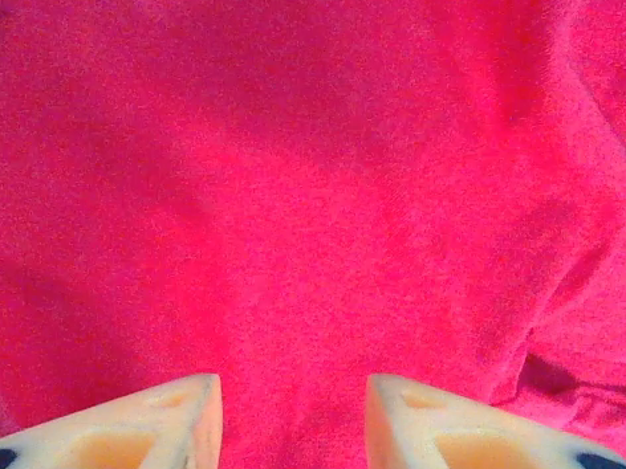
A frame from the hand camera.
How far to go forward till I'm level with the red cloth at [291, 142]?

0.043 metres

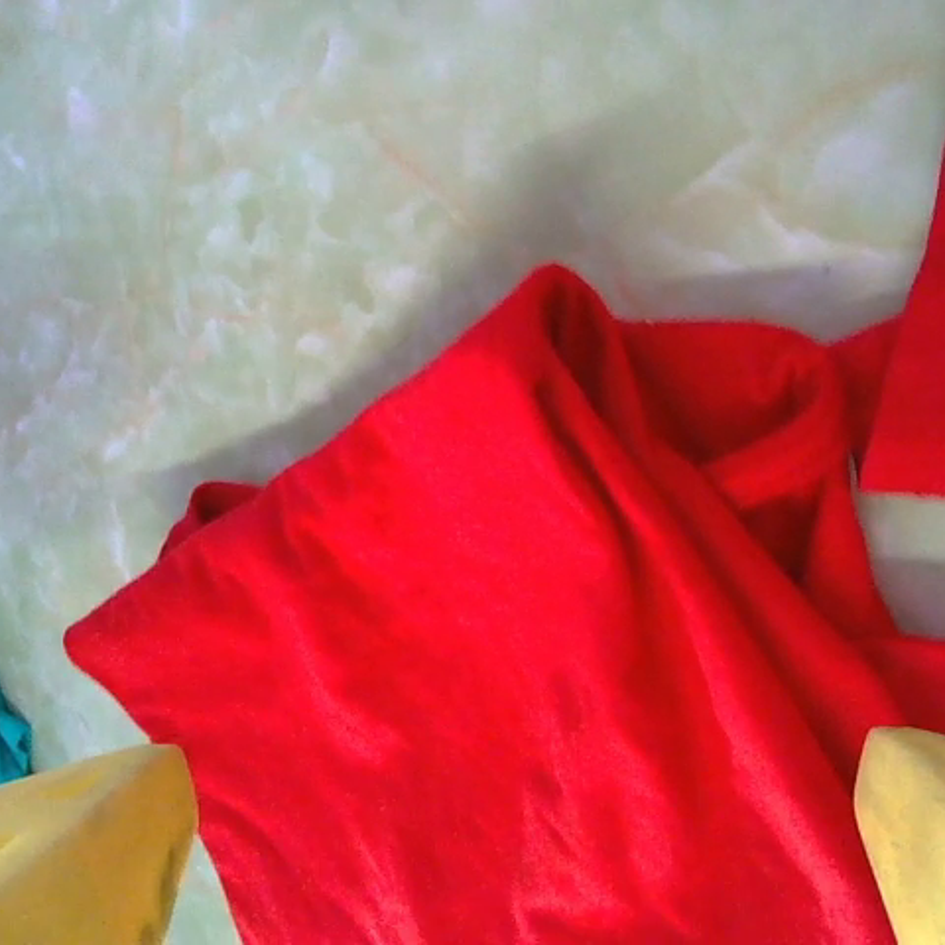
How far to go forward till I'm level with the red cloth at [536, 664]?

0.083 metres

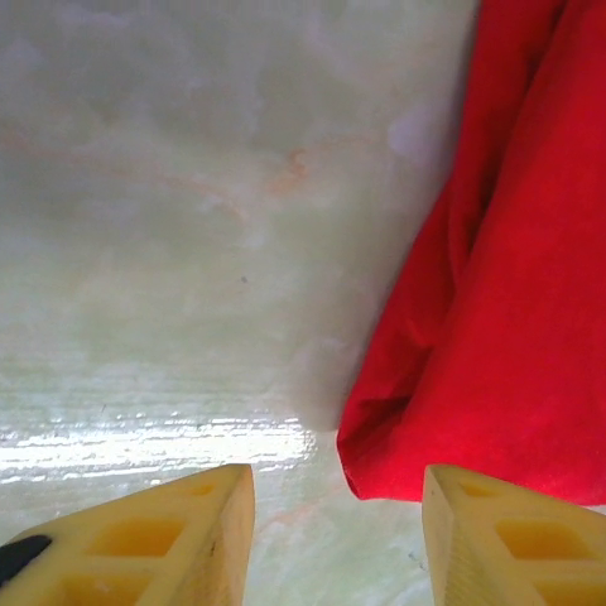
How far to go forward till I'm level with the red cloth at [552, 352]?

0.067 metres

